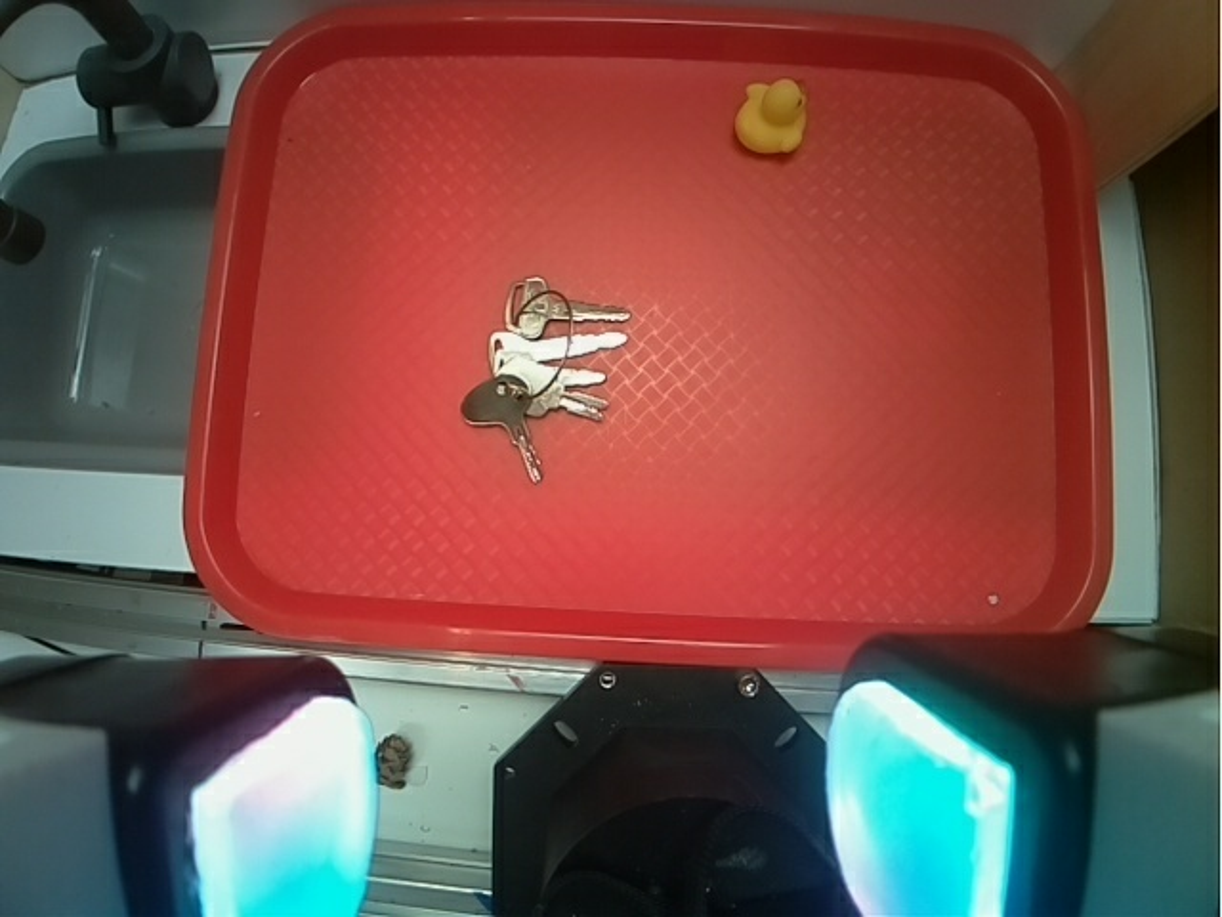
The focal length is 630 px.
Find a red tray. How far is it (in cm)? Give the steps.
Location: (289, 554)
Edge pixels: (205, 314), (1102, 356)
Apparent size = sqrt((1102 - 205)**2 + (356 - 314)**2) = 898 px
Physical size ~ 41.3 cm
Depth = focal length * physical size / apparent size = 630 * 41.3 / 898 = 29.0 cm
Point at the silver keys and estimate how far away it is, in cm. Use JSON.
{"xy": [537, 375], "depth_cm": 28.7}
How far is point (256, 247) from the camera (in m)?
0.298
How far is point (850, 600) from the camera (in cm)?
27.4
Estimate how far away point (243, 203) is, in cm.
29.3
